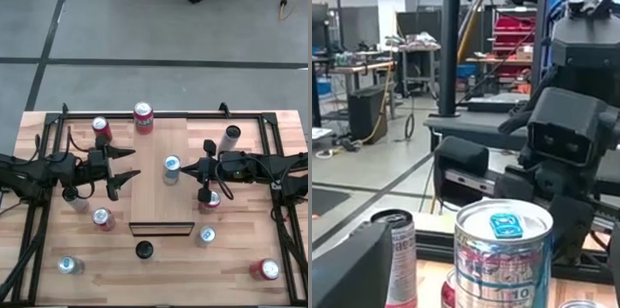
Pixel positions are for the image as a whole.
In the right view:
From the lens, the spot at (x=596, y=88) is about 0.33 m away.
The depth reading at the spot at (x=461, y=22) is 1.12 m.
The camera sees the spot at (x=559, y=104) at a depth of 0.28 m.
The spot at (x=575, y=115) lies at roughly 0.28 m from the camera.
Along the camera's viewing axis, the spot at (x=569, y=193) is 0.30 m out.
